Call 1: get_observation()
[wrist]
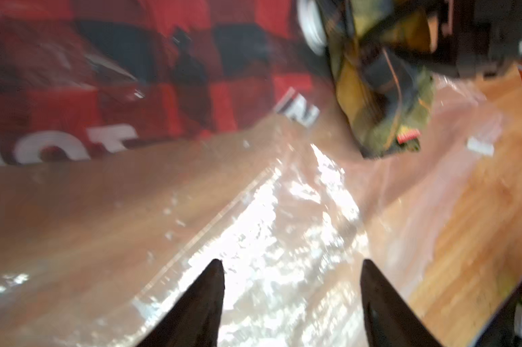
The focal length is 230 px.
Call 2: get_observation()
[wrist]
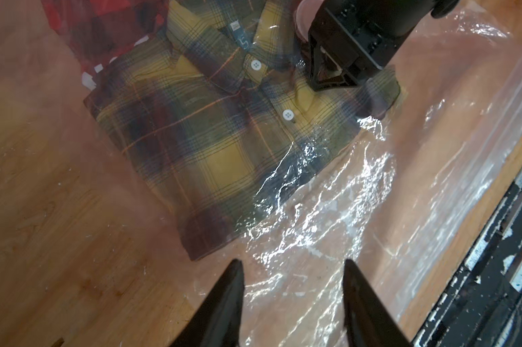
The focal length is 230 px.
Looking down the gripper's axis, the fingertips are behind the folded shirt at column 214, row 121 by 6.5 inches.
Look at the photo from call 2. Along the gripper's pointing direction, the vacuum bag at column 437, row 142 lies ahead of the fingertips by 7.4 inches.
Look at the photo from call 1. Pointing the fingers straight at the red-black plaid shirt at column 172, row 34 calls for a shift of 3.0 inches to the left and 3.2 inches up.
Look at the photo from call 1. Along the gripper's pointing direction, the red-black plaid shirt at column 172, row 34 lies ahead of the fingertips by 3.8 inches.
